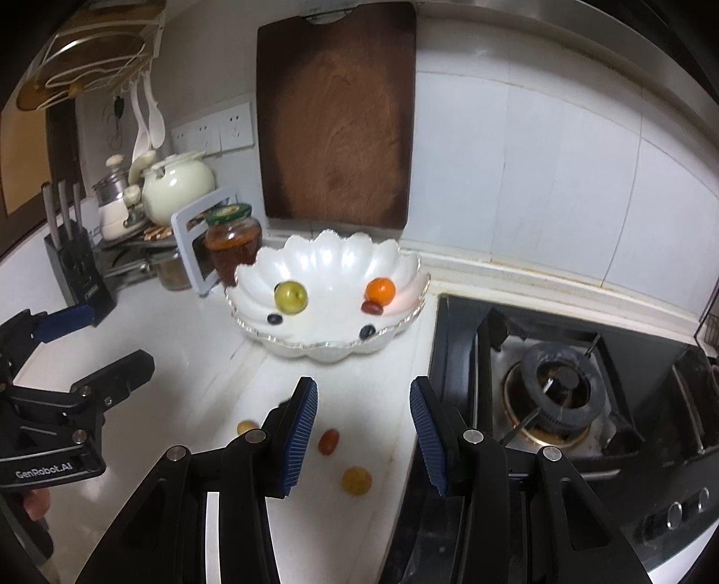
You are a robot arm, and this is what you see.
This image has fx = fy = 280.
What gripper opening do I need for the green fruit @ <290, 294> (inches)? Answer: Approximately 1.9 inches
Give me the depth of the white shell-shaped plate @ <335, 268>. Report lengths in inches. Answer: Approximately 19.0 inches
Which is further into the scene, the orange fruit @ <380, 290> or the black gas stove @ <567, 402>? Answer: The orange fruit
